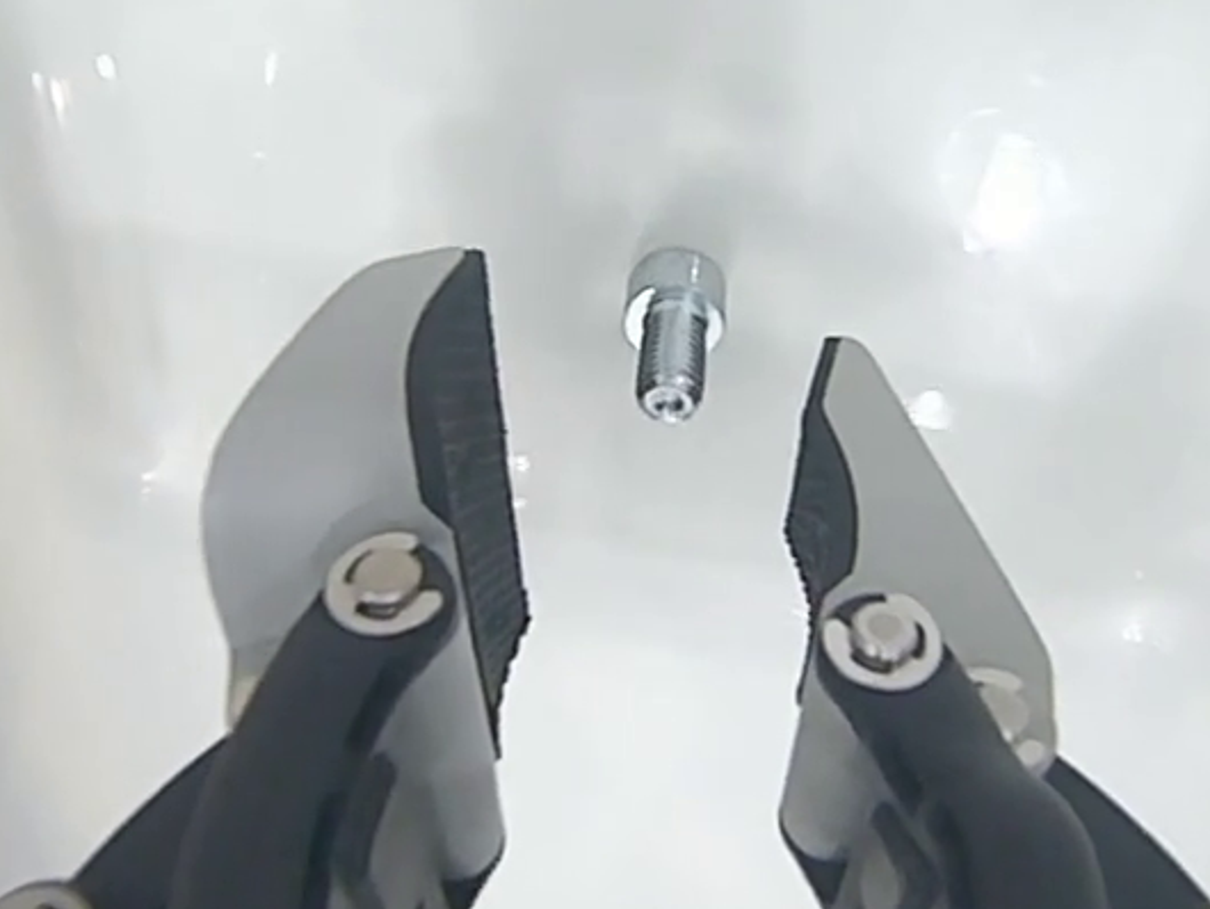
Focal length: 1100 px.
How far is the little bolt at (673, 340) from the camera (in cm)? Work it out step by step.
True size ~ 2.2 cm
Endpoints: (673, 247), (673, 423)
Size in the image = 423 - 247 = 176 px
Depth = focal length * true size / size in the image = 1100 * 2.2 / 176 = 13.8 cm
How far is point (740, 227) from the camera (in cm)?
13.3
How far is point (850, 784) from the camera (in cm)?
8.4
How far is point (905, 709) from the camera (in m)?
0.083
